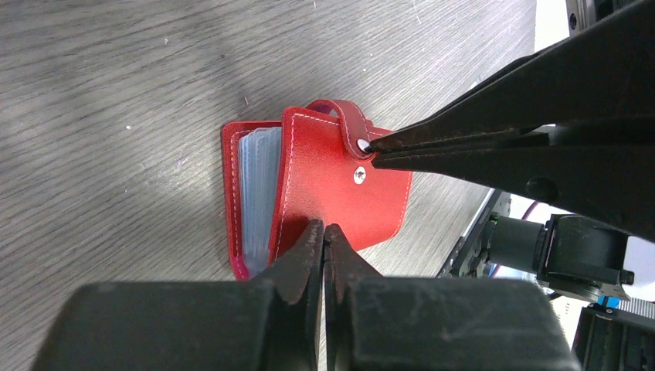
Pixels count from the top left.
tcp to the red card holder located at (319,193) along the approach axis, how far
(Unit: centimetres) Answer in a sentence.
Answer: The red card holder located at (319,193) lies ahead of the gripper tips, along the gripper axis, by 1 centimetre.
